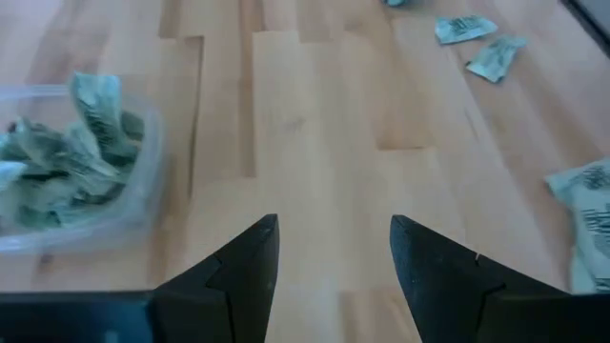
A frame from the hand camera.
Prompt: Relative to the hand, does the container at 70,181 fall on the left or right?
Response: left

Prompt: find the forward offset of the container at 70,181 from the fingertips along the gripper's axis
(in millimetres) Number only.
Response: 56

